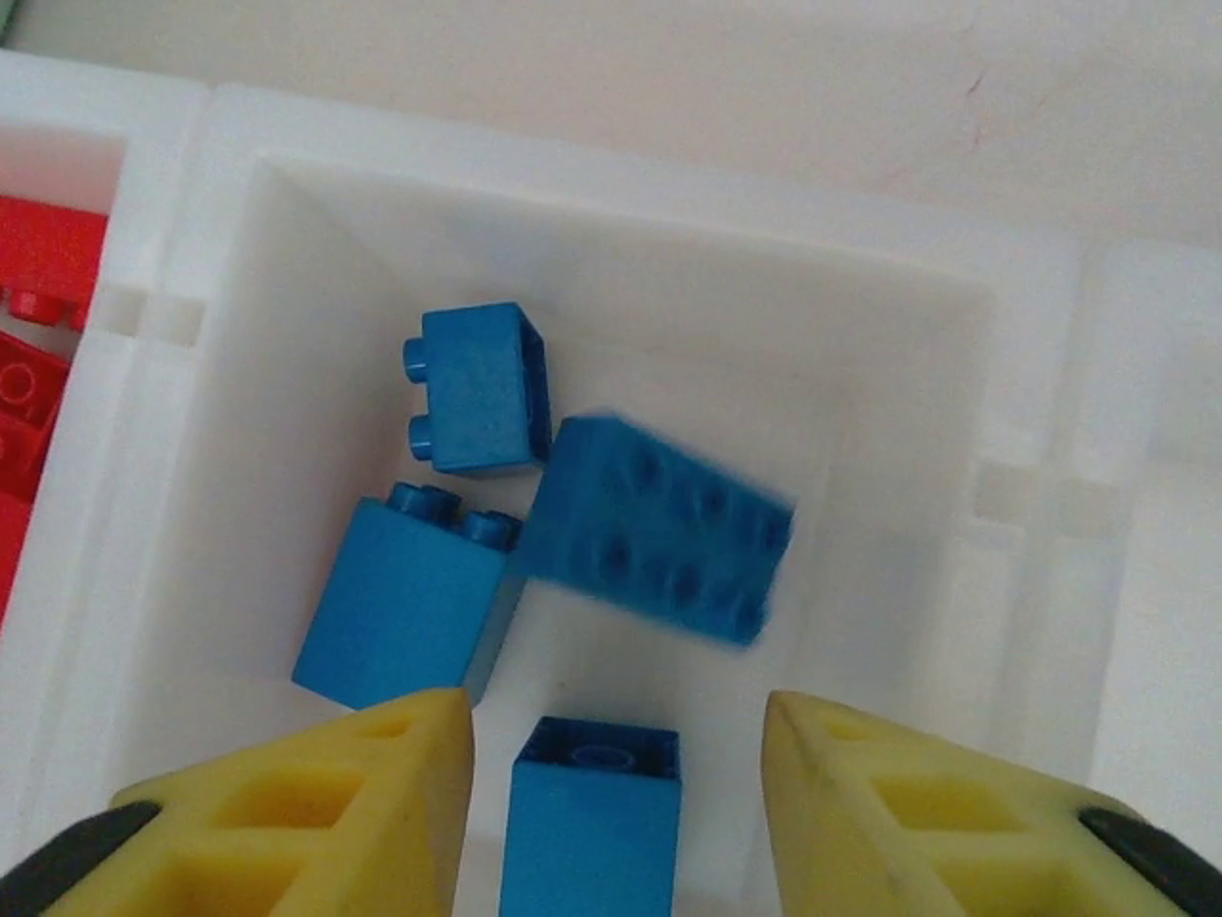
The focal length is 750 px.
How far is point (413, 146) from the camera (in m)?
0.103
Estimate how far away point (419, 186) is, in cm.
10.4
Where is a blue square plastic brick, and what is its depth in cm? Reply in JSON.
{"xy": [478, 354], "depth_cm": 14.5}
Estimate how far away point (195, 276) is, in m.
0.104
